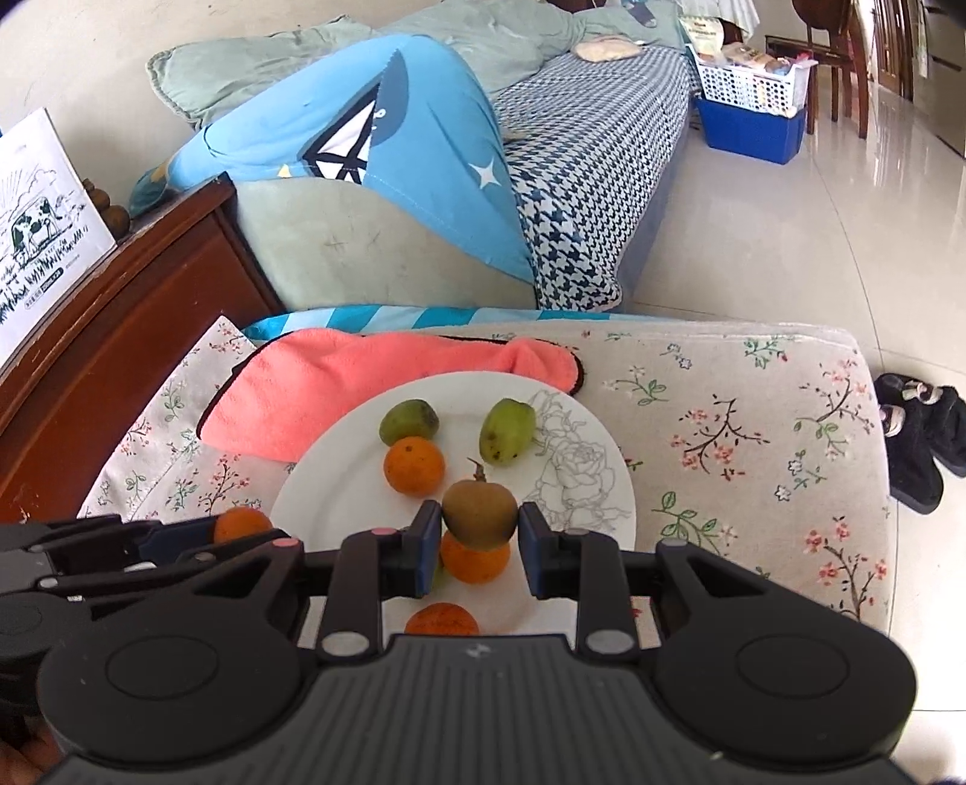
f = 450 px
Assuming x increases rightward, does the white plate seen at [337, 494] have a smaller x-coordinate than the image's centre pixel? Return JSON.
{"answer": "yes"}
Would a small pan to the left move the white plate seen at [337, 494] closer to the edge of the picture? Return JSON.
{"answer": "no"}
